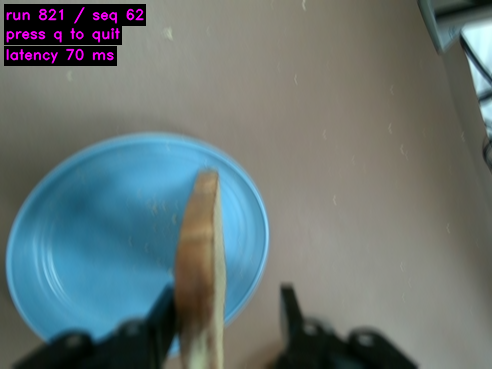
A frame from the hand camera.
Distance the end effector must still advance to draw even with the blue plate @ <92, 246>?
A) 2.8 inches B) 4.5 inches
A
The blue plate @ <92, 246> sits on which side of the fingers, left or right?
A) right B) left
B
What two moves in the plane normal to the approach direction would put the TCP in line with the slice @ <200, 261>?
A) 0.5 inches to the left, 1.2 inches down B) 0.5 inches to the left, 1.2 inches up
B
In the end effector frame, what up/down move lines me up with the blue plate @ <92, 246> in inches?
0.4 inches up.
